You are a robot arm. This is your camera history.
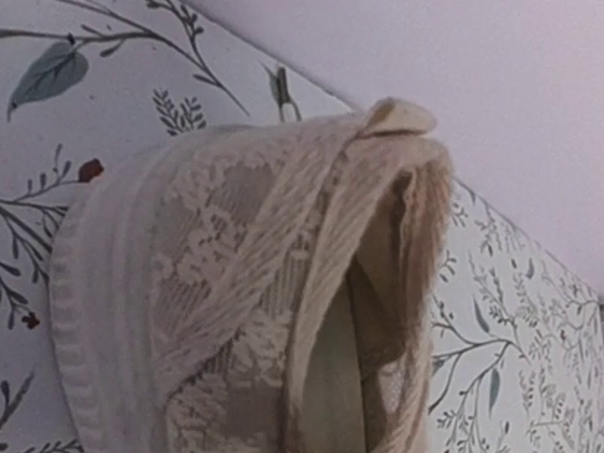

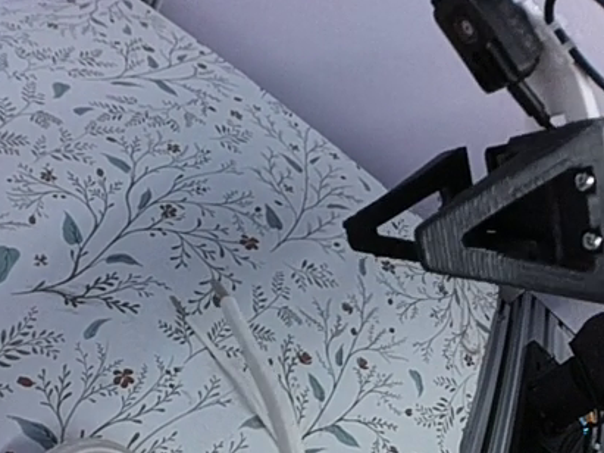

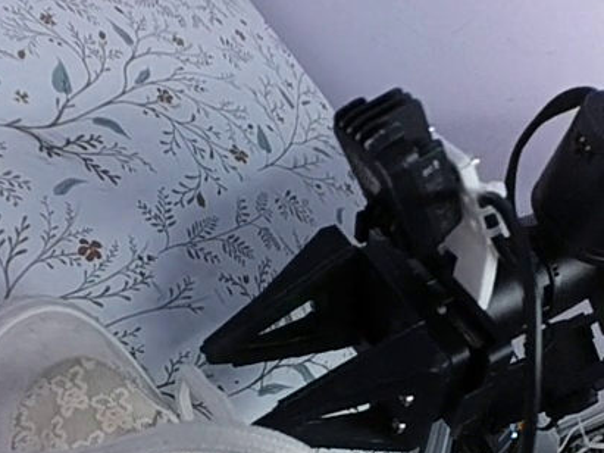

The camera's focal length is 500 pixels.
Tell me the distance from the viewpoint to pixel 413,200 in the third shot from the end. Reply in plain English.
The camera is 94 millimeters from pixel 413,200 in the third shot from the end.

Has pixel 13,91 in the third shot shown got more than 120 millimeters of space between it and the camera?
yes

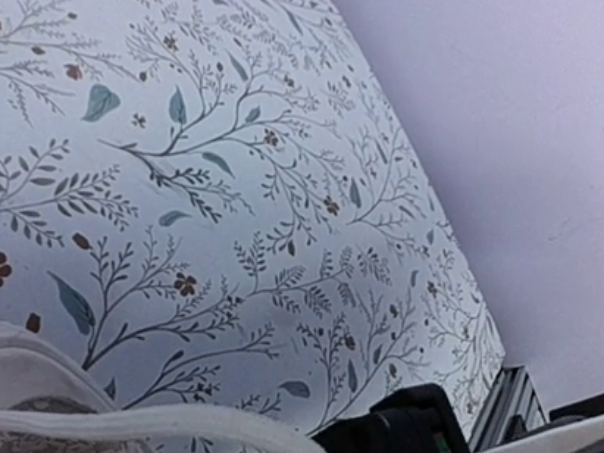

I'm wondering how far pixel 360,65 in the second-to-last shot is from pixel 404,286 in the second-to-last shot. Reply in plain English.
The distance is about 504 millimeters.

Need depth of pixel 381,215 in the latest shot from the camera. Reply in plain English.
Around 477 millimeters.

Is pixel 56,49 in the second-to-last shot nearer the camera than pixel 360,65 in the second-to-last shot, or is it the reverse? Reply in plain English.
That would be pixel 56,49 in the second-to-last shot.

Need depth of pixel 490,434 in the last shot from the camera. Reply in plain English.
Maybe 477 millimeters.

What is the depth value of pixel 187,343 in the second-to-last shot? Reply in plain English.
Roughly 256 millimeters from the viewpoint.

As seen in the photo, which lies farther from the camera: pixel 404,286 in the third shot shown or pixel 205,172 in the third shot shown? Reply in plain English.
Pixel 205,172 in the third shot shown.

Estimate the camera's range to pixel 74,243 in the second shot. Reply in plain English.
339 millimeters or so.

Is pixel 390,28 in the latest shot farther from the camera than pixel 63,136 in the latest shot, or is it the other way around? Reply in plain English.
Probably pixel 390,28 in the latest shot.

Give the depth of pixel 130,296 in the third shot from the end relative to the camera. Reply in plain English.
About 334 millimeters.

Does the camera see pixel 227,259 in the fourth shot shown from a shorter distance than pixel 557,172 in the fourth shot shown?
yes

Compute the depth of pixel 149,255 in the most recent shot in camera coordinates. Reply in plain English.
That's 251 millimeters.

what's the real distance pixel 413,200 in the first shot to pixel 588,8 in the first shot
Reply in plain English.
Roughly 155 millimeters in a straight line.

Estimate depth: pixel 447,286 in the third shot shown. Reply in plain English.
I'd say 192 millimeters.

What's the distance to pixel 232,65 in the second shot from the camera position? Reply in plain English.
That's 728 millimeters.

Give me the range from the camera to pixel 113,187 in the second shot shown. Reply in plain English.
Pixel 113,187 in the second shot shown sits about 397 millimeters away.

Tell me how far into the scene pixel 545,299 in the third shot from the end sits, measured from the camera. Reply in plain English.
It's about 663 millimeters away.

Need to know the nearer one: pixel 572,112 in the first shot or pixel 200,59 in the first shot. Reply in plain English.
The nearer one is pixel 200,59 in the first shot.

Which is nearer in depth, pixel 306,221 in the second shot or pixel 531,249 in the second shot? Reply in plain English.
Pixel 531,249 in the second shot is closer.

